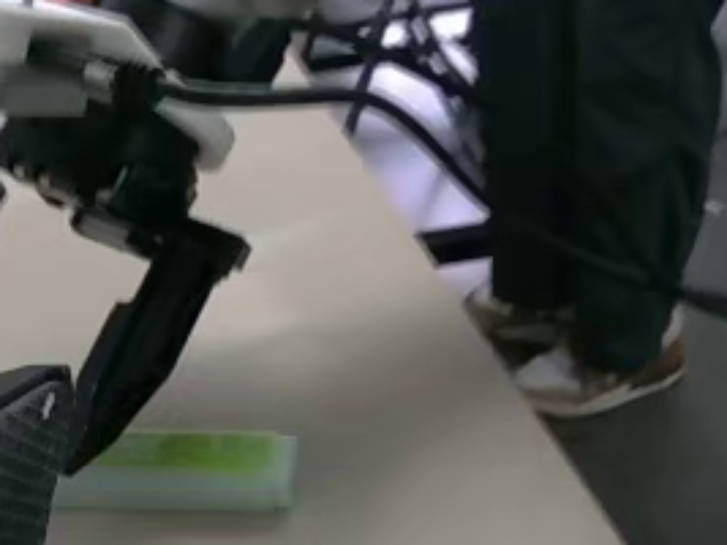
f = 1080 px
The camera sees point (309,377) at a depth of 358 millimetres.
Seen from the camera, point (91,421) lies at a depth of 311 millimetres.
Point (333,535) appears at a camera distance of 294 millimetres.
